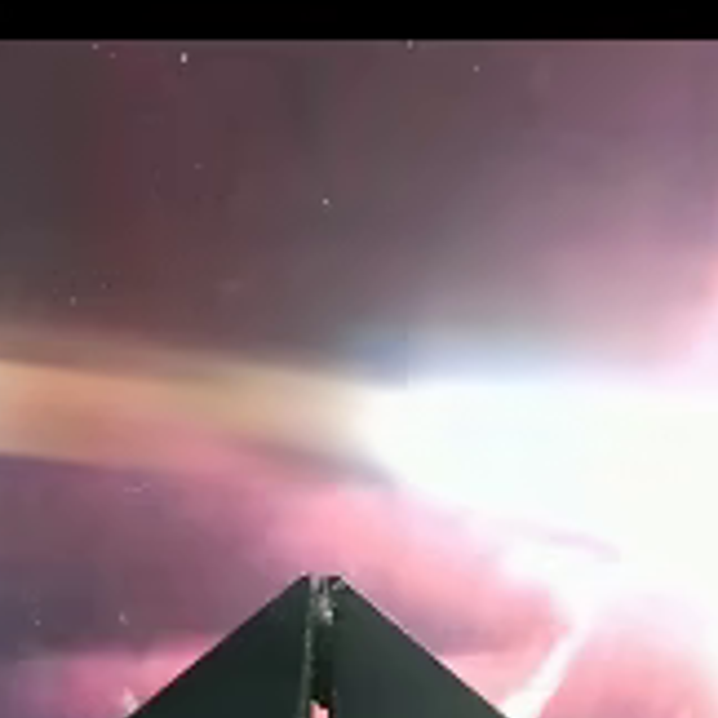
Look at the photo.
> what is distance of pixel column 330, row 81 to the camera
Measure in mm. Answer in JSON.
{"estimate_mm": 378}
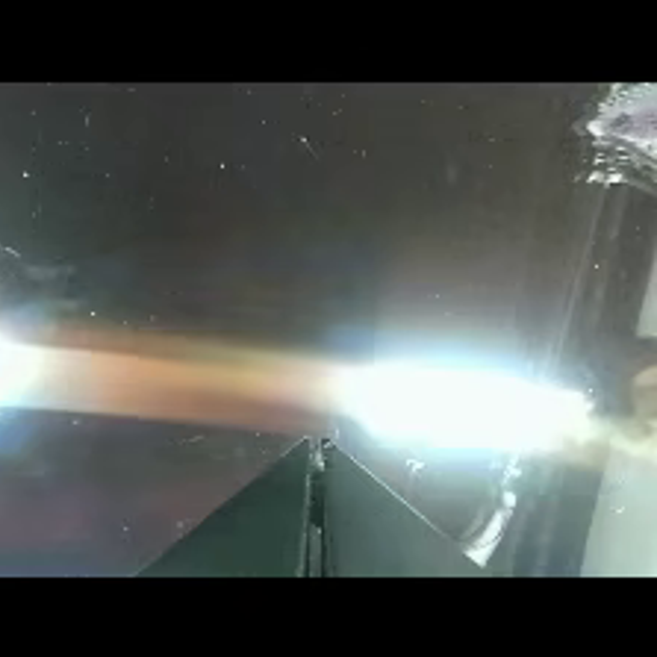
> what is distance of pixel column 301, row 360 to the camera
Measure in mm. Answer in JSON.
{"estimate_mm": 412}
